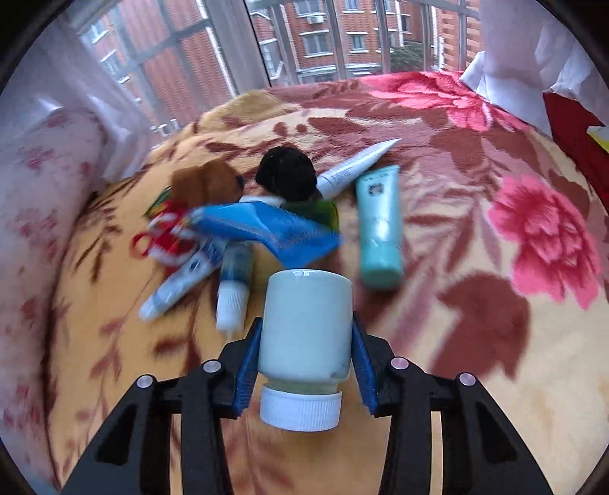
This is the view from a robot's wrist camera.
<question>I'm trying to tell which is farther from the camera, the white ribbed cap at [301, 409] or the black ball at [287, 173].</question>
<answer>The black ball is more distant.</answer>
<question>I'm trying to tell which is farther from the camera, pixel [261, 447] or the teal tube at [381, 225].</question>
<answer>The teal tube at [381, 225] is more distant.</answer>
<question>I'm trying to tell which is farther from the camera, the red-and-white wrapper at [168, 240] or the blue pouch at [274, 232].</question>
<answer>The red-and-white wrapper is more distant.</answer>
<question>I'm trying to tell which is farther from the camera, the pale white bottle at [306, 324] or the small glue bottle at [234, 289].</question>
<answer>The small glue bottle is more distant.</answer>
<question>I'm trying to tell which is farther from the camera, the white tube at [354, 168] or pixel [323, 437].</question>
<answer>The white tube at [354, 168] is more distant.</answer>
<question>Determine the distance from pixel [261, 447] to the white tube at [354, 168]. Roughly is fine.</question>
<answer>About 0.23 metres.</answer>
